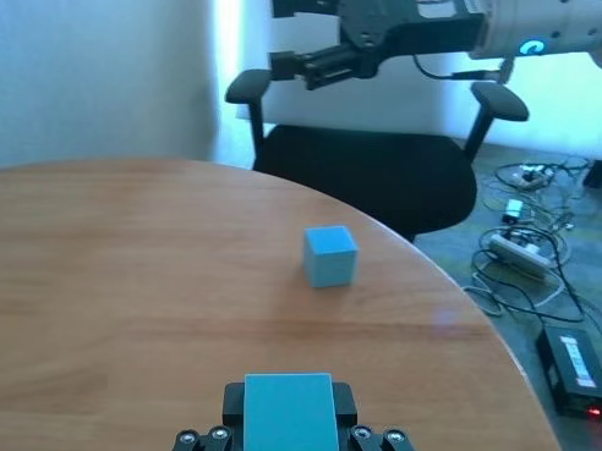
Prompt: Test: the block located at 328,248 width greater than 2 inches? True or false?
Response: False

